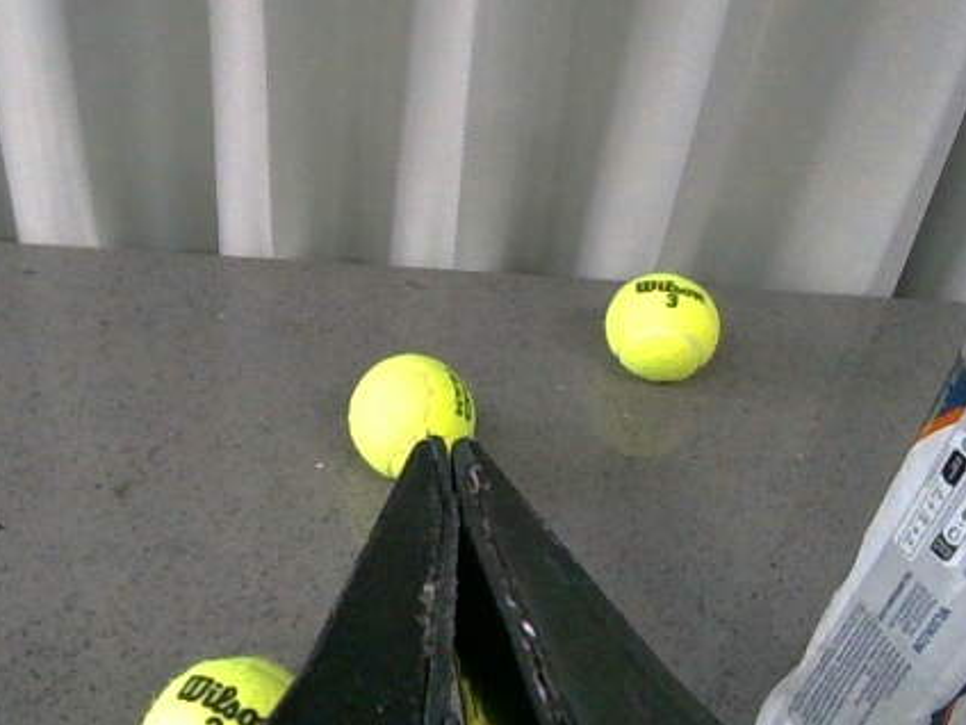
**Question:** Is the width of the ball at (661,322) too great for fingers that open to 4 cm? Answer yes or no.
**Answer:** Yes.

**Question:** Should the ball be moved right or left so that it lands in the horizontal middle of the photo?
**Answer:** Left.

